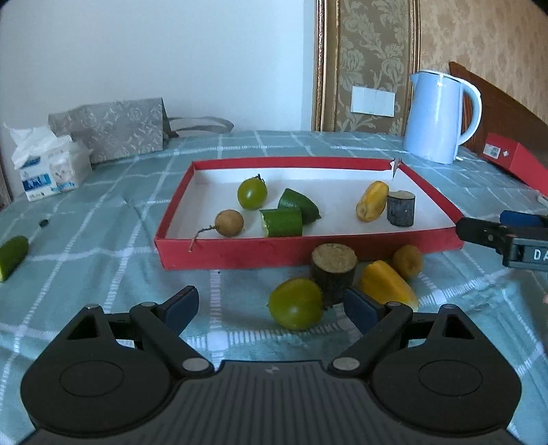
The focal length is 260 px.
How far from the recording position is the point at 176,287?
0.19 metres

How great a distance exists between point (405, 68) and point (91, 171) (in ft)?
3.25

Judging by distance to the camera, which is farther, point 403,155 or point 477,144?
point 477,144

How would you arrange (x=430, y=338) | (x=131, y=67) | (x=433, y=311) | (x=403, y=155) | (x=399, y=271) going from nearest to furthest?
(x=430, y=338) < (x=433, y=311) < (x=399, y=271) < (x=403, y=155) < (x=131, y=67)

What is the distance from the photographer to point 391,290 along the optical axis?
6.32 inches

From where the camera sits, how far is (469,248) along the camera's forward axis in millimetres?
240

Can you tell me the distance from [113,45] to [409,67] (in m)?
1.00

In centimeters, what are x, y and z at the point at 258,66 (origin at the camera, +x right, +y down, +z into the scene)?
(-4.2, -50.9, 69.3)

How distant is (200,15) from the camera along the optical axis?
561 millimetres

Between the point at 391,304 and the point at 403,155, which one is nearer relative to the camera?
the point at 391,304

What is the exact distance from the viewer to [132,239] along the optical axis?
24.3 centimetres

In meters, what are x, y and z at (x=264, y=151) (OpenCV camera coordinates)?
(-0.016, -0.153, 0.495)

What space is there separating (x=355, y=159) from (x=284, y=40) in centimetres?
57.9

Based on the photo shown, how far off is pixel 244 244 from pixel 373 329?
132 mm

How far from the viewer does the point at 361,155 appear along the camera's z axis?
1.644 ft

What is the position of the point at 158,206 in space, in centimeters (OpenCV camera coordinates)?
(-14.5, -2.8, 30.4)

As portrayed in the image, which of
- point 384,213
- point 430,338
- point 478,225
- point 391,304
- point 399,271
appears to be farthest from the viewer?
point 384,213

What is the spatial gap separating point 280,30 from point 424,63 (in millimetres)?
586

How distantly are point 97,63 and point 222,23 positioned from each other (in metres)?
0.42

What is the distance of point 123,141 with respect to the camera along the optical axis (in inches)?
17.87

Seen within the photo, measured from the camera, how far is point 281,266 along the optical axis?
214 millimetres

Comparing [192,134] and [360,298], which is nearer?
[360,298]

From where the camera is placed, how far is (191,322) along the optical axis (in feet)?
0.54
